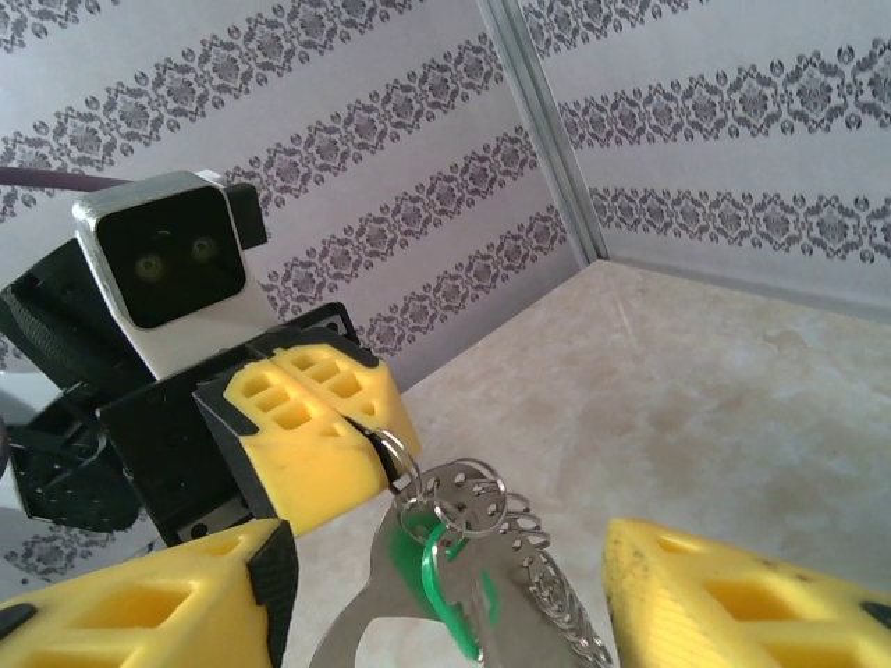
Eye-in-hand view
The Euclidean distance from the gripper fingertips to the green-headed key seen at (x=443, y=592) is 2.0 in.
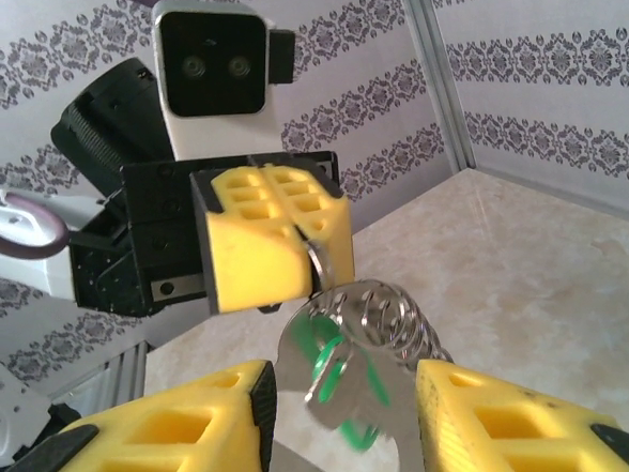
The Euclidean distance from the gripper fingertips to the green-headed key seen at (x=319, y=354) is 1.3 in.
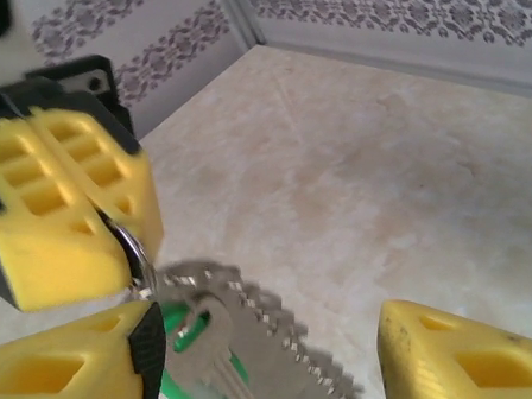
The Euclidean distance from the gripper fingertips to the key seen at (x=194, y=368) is 1.8 in.
